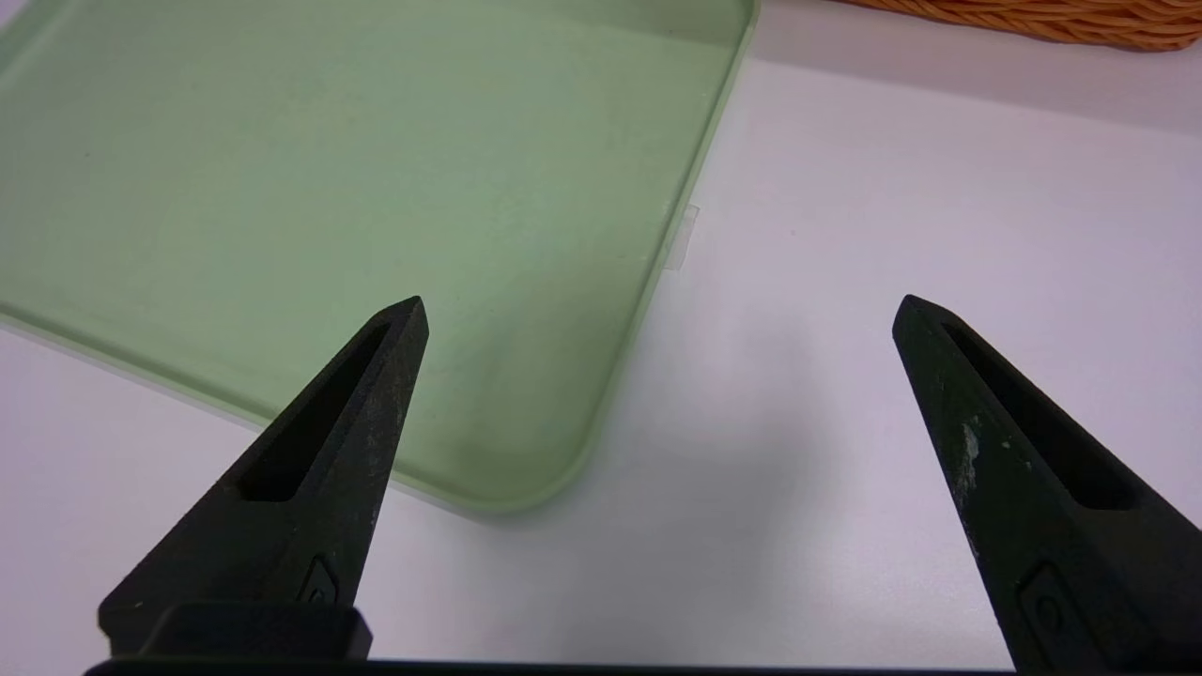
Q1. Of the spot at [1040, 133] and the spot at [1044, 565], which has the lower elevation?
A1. the spot at [1040, 133]

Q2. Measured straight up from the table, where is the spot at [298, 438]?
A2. 13.0 cm

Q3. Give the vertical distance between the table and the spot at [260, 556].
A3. 14.4 cm

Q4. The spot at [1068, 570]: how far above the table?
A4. 13.0 cm

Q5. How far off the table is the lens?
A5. 20.7 cm

